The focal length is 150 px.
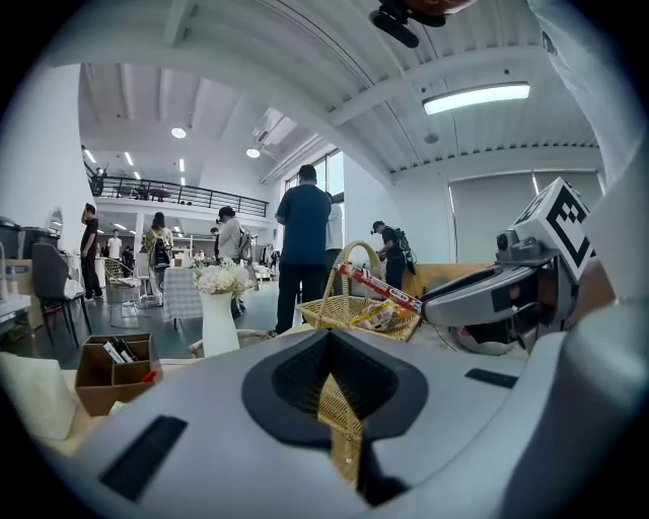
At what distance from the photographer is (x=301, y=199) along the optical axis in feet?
4.024

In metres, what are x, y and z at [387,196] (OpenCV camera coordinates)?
(1.291, -1.262, 2.968)

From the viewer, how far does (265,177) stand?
5448 mm

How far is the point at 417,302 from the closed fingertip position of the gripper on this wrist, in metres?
0.084

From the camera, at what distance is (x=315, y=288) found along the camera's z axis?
1.330 meters

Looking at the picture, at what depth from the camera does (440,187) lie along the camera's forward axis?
2.329 metres

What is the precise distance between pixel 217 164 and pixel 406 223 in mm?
6033

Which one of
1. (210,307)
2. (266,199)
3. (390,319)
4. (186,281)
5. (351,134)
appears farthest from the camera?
(266,199)

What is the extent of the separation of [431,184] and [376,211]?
1224mm

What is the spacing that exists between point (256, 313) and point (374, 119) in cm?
304.4

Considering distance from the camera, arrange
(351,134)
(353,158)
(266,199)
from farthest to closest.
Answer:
(266,199), (353,158), (351,134)

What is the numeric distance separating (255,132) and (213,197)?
2.587 meters

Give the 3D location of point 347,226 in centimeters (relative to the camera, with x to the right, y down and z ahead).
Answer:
(50.1, -70.9, 359.8)

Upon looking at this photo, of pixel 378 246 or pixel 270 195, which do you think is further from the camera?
pixel 270 195

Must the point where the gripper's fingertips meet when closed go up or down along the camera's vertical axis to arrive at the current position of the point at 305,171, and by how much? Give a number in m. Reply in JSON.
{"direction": "up", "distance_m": 0.838}

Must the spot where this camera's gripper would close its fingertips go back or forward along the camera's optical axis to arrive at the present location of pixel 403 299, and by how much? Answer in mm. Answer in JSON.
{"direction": "forward", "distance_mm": 28}

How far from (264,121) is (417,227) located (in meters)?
4.614

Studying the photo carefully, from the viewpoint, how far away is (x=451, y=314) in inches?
4.24

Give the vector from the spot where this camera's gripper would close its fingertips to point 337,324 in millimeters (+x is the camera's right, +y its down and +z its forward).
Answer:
(7, 44, 94)

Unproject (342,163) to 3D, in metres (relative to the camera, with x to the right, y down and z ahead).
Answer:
(0.443, -2.587, 3.885)

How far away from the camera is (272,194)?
233.63 inches

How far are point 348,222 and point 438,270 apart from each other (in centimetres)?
217.5

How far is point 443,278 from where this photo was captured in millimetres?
2207

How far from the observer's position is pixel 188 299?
3.876 ft

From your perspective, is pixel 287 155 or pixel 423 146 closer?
pixel 423 146

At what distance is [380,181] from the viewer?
2778 millimetres
